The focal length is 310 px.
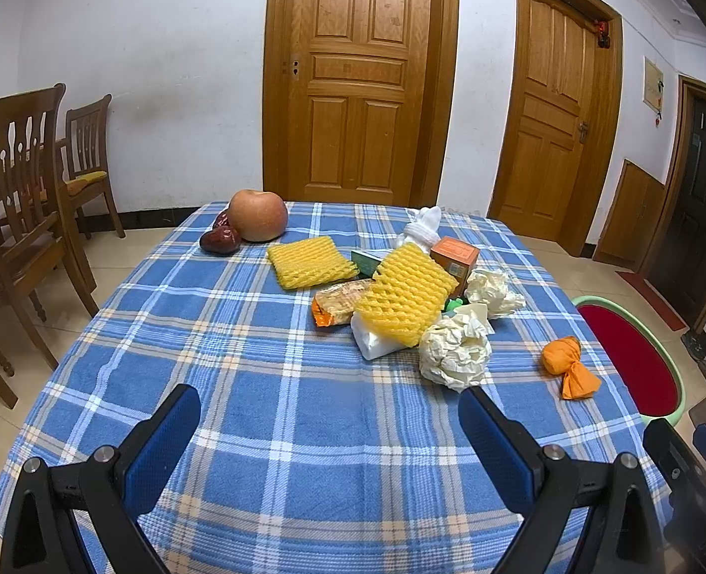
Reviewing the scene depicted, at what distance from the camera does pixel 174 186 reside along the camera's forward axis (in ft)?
4.967

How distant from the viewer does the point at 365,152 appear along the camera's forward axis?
67.79 inches

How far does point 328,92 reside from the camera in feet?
4.944

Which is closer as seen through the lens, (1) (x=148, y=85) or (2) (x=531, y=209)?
(1) (x=148, y=85)

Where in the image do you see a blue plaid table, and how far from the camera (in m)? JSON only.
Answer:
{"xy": [245, 379], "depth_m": 0.202}

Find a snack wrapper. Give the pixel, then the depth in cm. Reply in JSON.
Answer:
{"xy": [335, 303], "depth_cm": 25.5}

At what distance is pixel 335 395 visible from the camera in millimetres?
200

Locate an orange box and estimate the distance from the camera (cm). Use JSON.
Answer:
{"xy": [455, 258], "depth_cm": 28.9}

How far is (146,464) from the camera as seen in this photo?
5.8cm

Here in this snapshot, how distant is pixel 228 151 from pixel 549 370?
5.532 ft

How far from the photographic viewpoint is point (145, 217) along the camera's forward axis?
159.3 centimetres

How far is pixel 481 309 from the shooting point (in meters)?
0.214

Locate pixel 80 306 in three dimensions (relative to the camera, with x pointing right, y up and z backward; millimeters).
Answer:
(-1210, -74, -975)

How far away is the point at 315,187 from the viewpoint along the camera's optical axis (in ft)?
6.040

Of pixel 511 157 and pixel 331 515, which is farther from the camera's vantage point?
pixel 511 157

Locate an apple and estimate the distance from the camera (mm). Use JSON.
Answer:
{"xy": [257, 215], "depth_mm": 343}

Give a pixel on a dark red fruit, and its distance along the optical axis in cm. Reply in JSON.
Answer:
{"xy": [221, 240], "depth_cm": 33.0}

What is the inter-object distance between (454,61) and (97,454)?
1.798 metres

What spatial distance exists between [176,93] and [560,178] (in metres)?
2.547

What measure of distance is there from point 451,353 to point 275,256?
206 mm

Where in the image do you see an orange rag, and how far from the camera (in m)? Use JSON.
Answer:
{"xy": [567, 364], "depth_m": 0.215}

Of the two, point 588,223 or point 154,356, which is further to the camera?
point 588,223

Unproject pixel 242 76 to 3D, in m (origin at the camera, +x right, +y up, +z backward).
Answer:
(-0.535, 1.072, -1.220)
